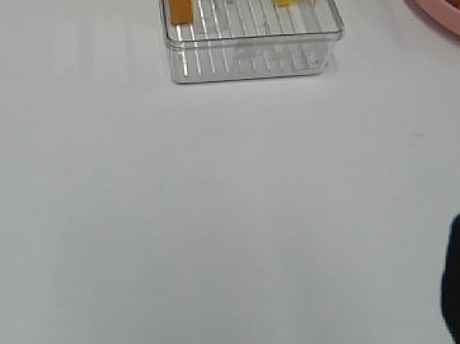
- How far is the tray near (252,56) displaced sideways from the gripper fingers?
- 5.0 centimeters to the right.
- how far is the tray near (252,56) in front of gripper along the direction its pointing
- 34.5 centimeters.
